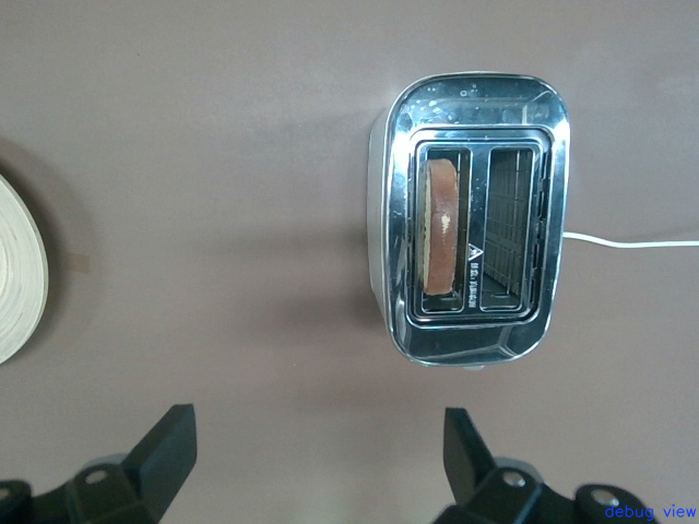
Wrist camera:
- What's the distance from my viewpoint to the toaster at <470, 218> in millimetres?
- 353 millimeters or so.
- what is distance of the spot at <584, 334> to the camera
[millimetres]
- Estimated at 581 millimeters.
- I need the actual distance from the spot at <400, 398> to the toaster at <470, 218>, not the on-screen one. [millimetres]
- I get 327 millimeters.
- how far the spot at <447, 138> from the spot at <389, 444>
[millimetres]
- Just about 448 millimeters.
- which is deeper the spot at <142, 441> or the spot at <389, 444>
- Looks like the spot at <389, 444>.
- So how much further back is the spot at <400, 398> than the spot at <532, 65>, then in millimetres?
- Around 88 millimeters, I think.
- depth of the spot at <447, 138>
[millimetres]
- I'd say 336 millimeters.
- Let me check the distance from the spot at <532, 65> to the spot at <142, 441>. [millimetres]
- Best guess: 549 millimeters.
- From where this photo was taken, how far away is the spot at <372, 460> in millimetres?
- 607 millimeters.
